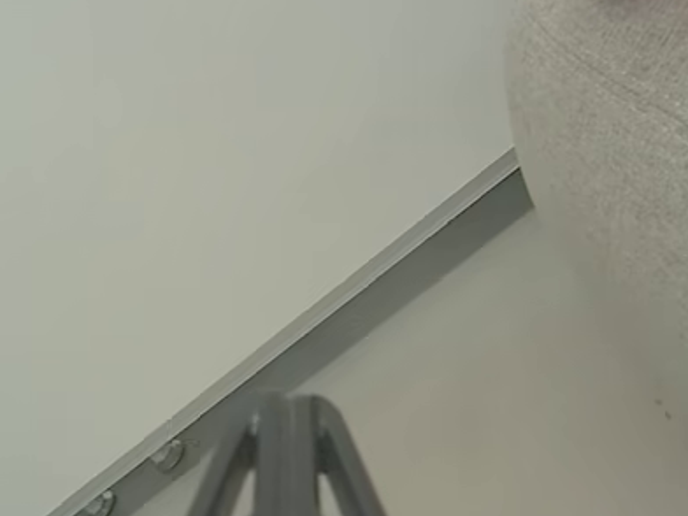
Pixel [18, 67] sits 687 mm from the camera.
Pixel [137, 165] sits 745 mm from the camera.
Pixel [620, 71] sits 329 mm from the camera.
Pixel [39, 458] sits 861 mm from the camera.
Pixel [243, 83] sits 735 mm from the camera.
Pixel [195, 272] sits 804 mm from the camera.
